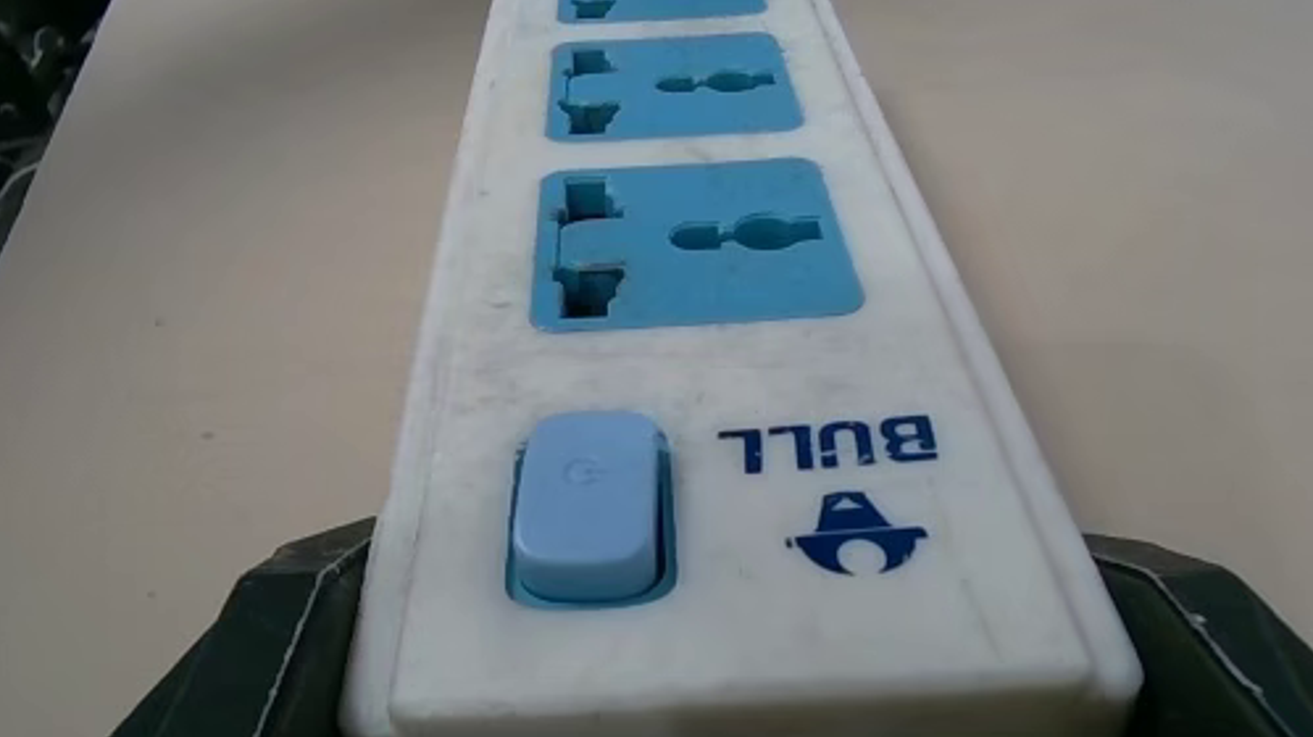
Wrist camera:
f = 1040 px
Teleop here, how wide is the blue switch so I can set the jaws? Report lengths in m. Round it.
0.01 meters.
